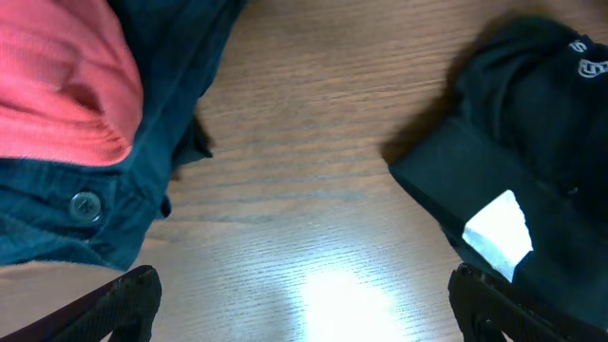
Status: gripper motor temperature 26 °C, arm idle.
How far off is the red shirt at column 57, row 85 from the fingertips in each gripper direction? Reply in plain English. 0.101m left, 0.049m up and 0.056m forward, relative to the hand.
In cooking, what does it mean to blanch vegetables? Blanching means briefly boiling vegetables and then cooling them quickly in ice water.
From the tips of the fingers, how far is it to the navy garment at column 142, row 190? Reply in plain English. 0.131m.
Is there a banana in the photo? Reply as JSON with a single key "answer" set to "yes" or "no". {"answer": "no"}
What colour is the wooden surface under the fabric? The wooden surface is brown.
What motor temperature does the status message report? The status message reports a gripper motor temperature of 26 °C.
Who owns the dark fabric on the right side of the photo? I can't tell from the photo who owns the dark fabric.
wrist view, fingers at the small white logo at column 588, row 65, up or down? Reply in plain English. Move the hand up.
